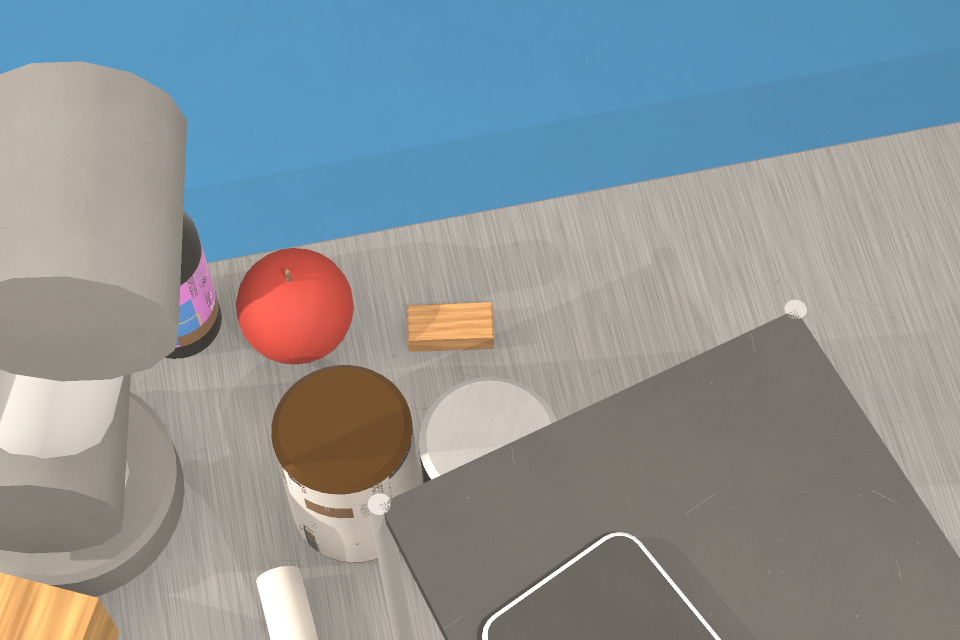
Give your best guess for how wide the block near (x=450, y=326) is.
2.7 centimeters
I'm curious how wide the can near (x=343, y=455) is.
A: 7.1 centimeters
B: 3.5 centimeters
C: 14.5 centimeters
A
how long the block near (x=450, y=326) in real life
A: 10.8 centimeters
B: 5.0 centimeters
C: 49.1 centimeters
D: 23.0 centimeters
B
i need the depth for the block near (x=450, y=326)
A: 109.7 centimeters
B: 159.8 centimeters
A
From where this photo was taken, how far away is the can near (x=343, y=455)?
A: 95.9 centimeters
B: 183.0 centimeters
A
